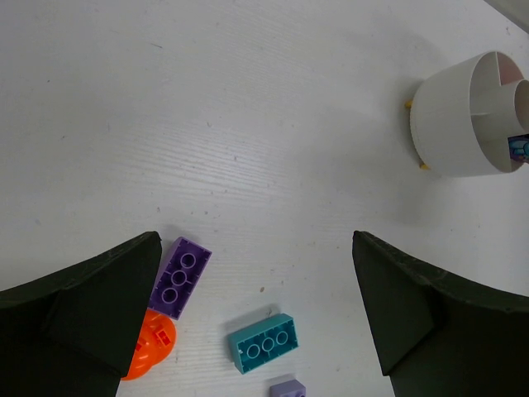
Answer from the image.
Of the purple brick located at (183, 266) and the teal plastic brick located at (261, 342), which is nearer to your fingertips?
The purple brick
